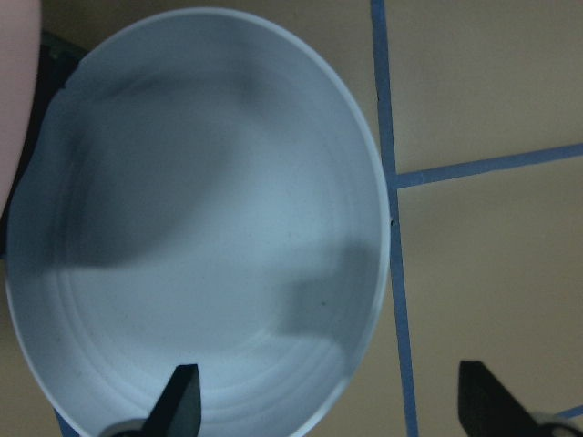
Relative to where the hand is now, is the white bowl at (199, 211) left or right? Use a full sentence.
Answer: The lateral correction needed for the white bowl at (199, 211) is to the left.
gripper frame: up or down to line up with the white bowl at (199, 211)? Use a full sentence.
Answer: To aim directly at the white bowl at (199, 211), the end effector must shift, in its own frame, up.
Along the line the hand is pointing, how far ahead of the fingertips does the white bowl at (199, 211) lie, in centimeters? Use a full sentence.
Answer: Measured along the approach axis, the fingertips are short of the white bowl at (199, 211) by 6 centimeters.
